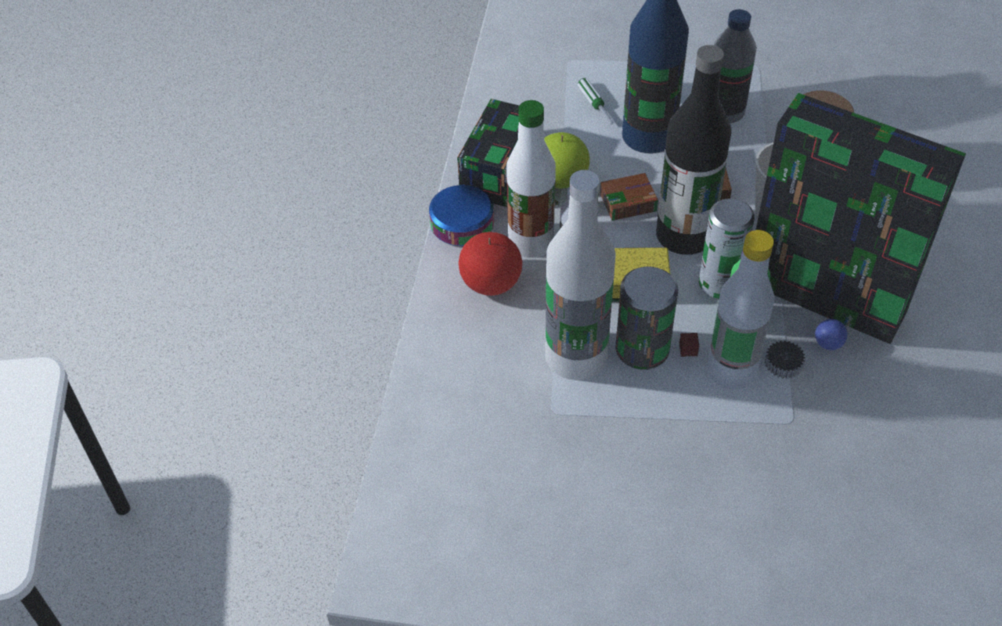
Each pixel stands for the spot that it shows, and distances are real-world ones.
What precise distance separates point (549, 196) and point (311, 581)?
1.08 m

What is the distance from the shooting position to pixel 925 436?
1455mm

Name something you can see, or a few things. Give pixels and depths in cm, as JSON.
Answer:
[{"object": "screwdriver", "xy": [593, 97], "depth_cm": 180.1}, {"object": "box", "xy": [852, 214], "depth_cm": 142.1}]

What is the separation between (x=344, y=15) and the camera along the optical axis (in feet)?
11.02

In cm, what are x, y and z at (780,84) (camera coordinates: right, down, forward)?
(40.8, -33.4, 183.7)

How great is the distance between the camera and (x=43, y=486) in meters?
1.93

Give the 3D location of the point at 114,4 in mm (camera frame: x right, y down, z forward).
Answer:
(-1044, -835, 3407)

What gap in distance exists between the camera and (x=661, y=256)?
1.58 m

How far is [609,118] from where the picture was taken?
5.843 feet

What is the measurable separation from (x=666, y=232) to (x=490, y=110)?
297 millimetres

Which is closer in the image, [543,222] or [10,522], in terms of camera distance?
[543,222]

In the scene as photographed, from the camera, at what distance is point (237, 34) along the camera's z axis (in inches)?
130.65

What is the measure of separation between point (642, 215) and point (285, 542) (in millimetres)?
1077

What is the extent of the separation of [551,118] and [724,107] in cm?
24.4

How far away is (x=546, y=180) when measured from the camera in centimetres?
153.3

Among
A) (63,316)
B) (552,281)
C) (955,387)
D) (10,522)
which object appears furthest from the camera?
(63,316)

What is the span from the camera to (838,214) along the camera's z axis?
1.43m

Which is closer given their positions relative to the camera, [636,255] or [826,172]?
[826,172]
